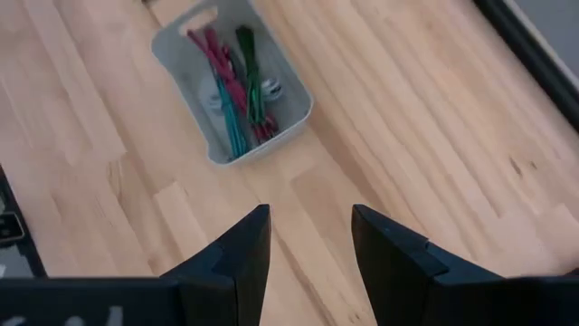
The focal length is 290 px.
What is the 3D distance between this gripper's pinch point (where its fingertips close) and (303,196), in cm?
29.0

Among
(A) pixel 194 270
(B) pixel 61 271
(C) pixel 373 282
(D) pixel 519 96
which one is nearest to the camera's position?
(A) pixel 194 270

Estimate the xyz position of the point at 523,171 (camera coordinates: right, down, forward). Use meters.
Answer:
(0.301, 0.008, 0.368)

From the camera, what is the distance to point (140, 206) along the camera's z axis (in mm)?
425

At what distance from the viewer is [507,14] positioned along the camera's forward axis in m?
0.384

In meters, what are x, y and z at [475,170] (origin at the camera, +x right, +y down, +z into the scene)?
(0.244, 0.007, 0.375)

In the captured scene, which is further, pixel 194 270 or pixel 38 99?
pixel 38 99

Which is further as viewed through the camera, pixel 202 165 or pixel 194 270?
pixel 202 165

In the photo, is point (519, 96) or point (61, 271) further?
point (61, 271)

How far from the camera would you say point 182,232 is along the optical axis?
0.412 meters

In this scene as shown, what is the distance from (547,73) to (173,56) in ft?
1.614

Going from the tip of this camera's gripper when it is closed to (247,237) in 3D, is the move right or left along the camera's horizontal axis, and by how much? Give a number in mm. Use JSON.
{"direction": "left", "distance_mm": 21}

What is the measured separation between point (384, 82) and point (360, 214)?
1.152 feet

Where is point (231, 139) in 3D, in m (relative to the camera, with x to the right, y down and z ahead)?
(-0.075, -0.035, 0.398)

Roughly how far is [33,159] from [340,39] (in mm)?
506

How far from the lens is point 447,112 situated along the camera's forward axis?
389mm

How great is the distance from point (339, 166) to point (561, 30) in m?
0.340

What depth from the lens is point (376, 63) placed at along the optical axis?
408mm

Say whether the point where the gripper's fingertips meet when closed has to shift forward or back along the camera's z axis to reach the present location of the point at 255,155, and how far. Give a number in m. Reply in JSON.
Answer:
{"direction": "forward", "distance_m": 0.266}

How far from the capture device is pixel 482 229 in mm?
365

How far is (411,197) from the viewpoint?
381 millimetres

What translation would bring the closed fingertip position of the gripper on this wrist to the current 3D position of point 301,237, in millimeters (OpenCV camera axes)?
(10, 78, 282)

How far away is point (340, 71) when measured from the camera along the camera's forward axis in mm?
413

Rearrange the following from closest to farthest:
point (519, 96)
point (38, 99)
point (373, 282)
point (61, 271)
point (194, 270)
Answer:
point (194, 270), point (373, 282), point (519, 96), point (61, 271), point (38, 99)

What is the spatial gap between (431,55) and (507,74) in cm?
9.9

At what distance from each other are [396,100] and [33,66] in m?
0.577

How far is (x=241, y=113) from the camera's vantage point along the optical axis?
0.414m
